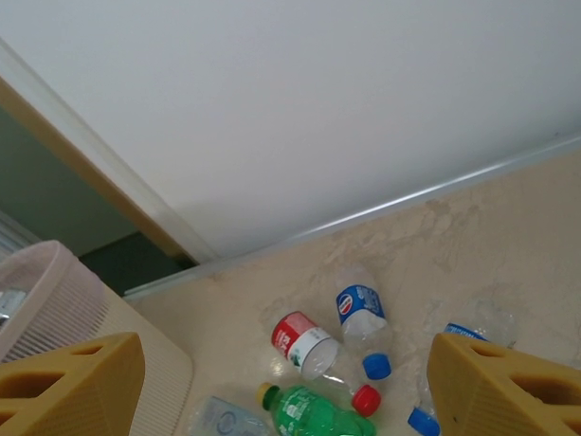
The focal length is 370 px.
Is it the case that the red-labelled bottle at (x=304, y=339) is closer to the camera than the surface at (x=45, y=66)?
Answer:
yes
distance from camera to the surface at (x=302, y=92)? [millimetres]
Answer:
616 millimetres
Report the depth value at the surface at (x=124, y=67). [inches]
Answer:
24.1 inches
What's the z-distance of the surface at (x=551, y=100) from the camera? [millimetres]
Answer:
589 millimetres
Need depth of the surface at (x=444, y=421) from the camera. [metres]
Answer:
0.089 metres
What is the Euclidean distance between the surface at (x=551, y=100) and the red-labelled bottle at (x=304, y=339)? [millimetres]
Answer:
530 millimetres
